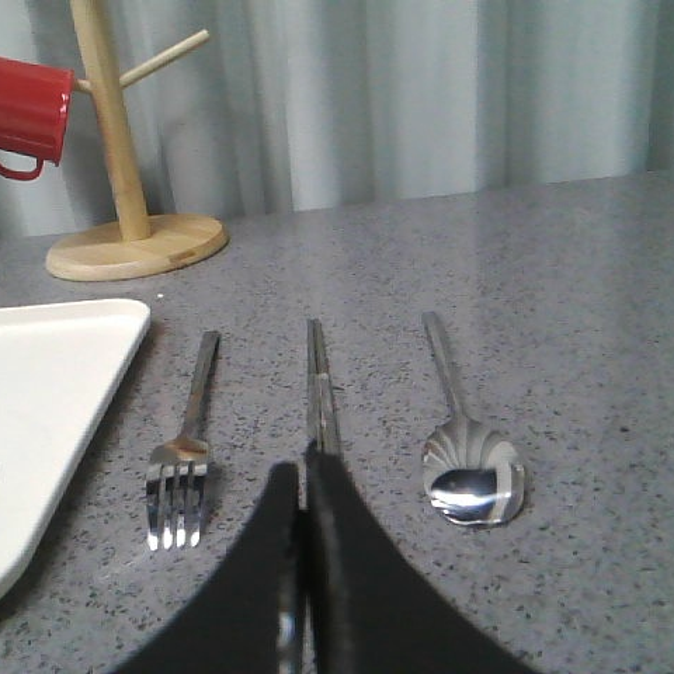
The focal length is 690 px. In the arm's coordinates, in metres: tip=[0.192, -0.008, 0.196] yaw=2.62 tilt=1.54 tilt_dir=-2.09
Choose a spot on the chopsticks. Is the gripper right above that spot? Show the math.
Chopsticks: pixel (320, 381)
Spot straight below the gripper: below the image
Error right in the image ≈ -0.003 m
Error up in the image ≈ 0.213 m
Image right, in the arm's axes = (cos(yaw), sin(yaw)) = (cos(2.62), sin(2.62)) = (-0.867, 0.498)
Image up, in the arm's axes = (-sin(yaw), cos(yaw)) = (-0.498, -0.867)
Move = error right × image right + error up × image up = -0.003 × (-0.867, 0.498) + 0.213 × (-0.498, -0.867) = (-0.103, -0.186) m
New position = tip + move = (0.192, -0.008) + (-0.103, -0.186) = (0.089, -0.194) m
Distance to move = √((-0.103)² + (-0.186)²) = 0.213 m
Lined up (within 0.02 m)? 0.213 ≥ 0.02, so no
